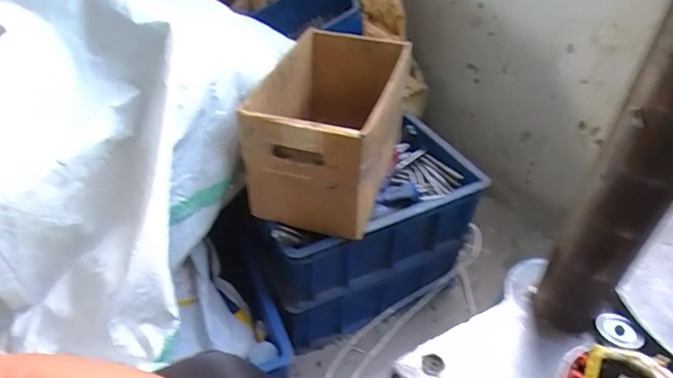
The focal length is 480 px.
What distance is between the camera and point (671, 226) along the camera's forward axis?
54.7cm

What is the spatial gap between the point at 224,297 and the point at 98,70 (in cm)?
43.3

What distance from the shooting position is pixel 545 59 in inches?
43.40

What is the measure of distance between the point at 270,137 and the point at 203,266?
30.4 centimetres

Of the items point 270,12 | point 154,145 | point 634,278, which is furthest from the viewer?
point 270,12

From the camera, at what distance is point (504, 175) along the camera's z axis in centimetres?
123.7

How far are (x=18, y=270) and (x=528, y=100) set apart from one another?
1.09 m

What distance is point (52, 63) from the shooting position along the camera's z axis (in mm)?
688

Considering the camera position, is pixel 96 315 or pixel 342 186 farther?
pixel 342 186

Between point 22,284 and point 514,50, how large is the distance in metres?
1.12

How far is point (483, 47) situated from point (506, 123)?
0.20 metres

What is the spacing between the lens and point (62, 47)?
66.8cm

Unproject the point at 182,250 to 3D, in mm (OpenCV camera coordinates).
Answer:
(-233, 94, 725)

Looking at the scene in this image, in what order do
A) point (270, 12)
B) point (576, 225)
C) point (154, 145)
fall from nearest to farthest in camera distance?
point (576, 225) < point (154, 145) < point (270, 12)

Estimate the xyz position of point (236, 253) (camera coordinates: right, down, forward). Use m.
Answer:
(-0.183, 0.117, 0.877)

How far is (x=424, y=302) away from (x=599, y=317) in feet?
1.74

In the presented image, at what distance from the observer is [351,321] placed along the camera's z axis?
92.8 cm

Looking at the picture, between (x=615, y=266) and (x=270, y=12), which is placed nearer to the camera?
(x=615, y=266)

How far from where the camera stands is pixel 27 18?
25.80 inches

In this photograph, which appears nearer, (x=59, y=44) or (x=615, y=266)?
(x=615, y=266)

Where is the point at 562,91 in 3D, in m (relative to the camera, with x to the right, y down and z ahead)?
(0.518, -0.223, 1.099)

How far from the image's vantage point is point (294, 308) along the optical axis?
814mm

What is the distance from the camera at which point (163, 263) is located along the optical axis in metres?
0.56
